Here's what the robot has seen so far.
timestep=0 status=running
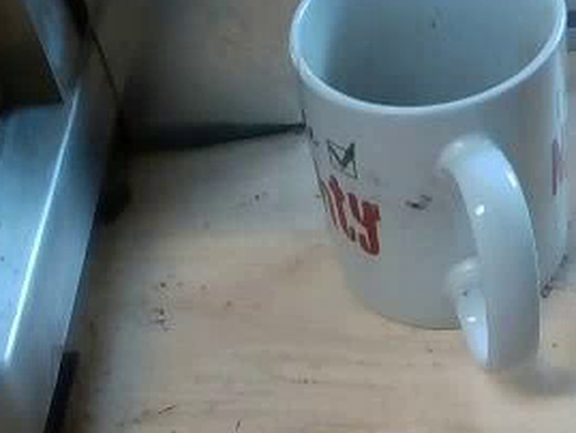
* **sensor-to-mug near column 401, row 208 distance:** 0.397 m.
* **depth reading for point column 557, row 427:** 0.404 m.
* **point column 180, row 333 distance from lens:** 0.461 m.
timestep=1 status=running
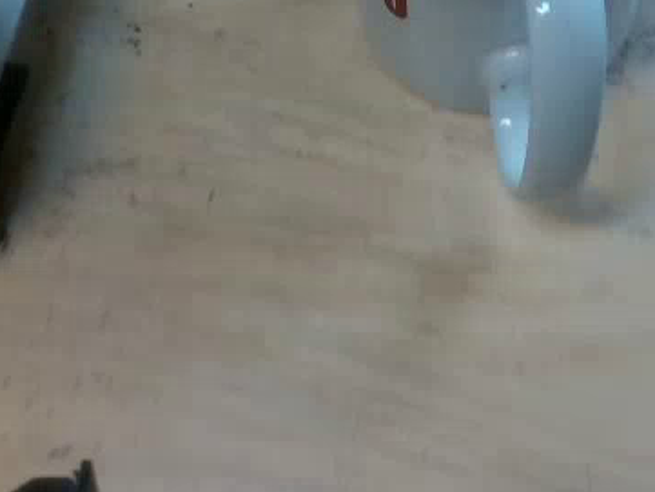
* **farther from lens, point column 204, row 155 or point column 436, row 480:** Point column 204, row 155.
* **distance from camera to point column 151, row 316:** 0.296 m.
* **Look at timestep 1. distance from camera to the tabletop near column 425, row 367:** 0.283 m.
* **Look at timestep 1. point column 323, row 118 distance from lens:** 0.321 m.
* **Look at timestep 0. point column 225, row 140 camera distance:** 0.531 m.
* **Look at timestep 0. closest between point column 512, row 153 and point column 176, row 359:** Point column 512, row 153.
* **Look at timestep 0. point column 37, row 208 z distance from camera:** 0.434 m.
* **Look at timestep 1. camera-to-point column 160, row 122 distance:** 0.324 m.
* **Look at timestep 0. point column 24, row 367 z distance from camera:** 0.402 m.
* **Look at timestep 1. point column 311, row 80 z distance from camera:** 0.327 m.
